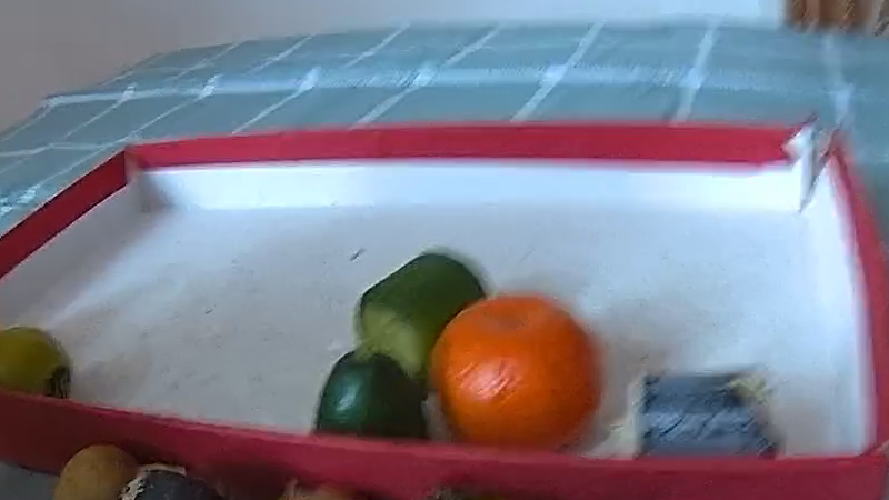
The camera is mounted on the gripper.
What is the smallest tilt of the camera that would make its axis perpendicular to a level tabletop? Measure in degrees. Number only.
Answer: 64
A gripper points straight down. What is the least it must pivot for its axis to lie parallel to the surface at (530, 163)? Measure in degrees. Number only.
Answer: 24
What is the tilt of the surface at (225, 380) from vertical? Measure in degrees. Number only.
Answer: 89
